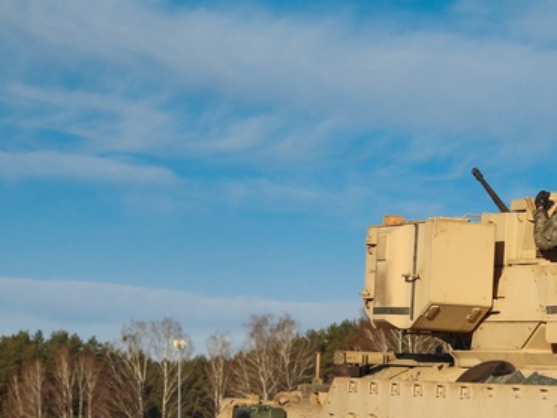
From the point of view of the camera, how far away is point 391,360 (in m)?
15.2

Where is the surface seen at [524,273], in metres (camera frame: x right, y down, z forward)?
(2.10, 0.54, 13.42)

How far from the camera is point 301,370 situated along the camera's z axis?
67.2m

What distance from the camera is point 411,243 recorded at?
1449cm

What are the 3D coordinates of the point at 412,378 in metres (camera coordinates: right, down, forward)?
(1.15, 1.46, 13.60)

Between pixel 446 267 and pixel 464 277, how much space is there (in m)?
0.19

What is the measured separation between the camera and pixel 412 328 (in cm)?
1440

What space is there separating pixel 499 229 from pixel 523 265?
80 centimetres

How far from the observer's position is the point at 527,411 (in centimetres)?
1089

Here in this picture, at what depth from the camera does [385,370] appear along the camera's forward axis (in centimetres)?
1467

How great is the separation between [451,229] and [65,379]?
65508mm

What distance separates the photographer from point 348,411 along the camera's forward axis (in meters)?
13.8

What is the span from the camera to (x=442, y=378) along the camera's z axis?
13.3 m

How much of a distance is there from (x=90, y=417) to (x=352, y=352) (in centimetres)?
6462

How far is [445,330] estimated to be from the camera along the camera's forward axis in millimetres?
14301

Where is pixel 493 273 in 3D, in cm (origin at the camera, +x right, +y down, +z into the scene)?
(191, 57, 1399)
